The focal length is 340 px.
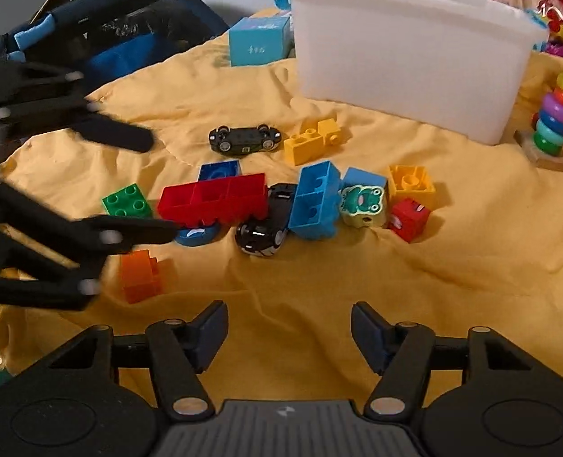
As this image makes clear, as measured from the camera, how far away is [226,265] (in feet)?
0.663

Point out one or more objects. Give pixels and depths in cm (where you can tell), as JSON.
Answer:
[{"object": "ring stacker", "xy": [559, 121]}, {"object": "box", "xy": [257, 40], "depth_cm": 40.6}, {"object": "cloth", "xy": [476, 278], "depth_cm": 17.8}, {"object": "white bin", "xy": [408, 58], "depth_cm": 26.5}]

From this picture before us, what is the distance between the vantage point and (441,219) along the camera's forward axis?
216 millimetres

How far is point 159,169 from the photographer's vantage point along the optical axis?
10.75 inches

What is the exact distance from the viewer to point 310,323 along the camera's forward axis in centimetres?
17.1

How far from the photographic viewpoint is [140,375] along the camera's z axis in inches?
5.98

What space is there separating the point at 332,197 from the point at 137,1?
655mm

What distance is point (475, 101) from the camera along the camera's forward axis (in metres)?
0.260

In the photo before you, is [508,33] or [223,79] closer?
[508,33]

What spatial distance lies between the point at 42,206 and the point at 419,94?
12.35 inches

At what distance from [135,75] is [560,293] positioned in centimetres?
54.1

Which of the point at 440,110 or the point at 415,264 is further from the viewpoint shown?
the point at 440,110

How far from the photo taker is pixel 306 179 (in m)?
0.219

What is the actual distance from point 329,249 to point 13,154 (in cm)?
40.4

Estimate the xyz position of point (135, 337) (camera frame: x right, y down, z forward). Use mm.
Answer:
(-41, 31, 85)

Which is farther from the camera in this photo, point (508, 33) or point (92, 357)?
point (508, 33)

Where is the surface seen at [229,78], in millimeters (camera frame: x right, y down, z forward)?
(-67, -188, 390)

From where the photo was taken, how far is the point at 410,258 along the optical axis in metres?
0.195
